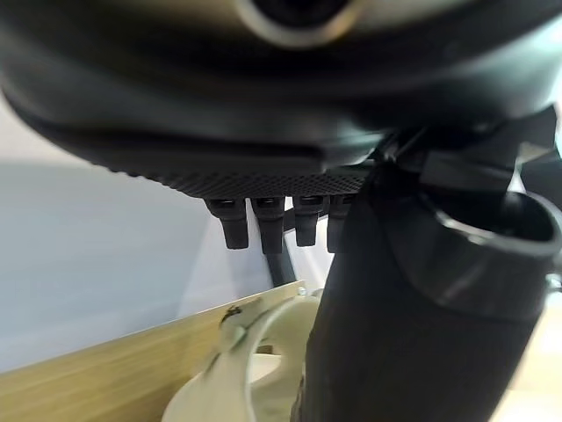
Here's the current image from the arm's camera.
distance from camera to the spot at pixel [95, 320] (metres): 0.191
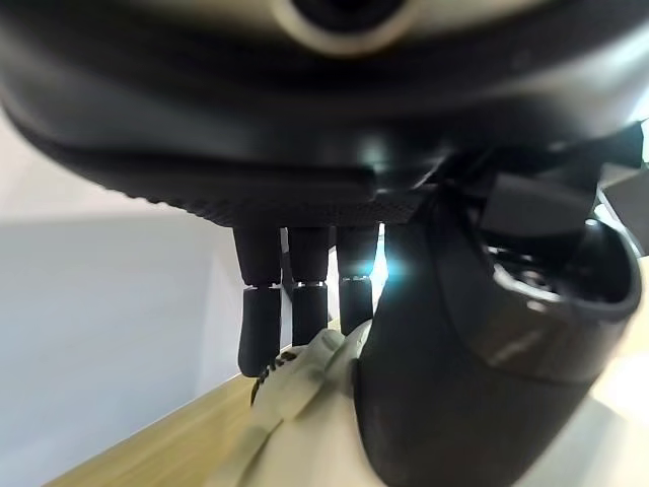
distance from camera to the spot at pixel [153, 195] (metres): 0.063
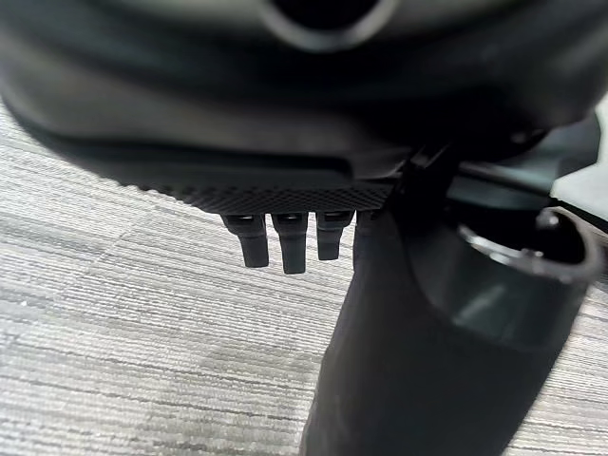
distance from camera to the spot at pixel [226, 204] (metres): 0.081
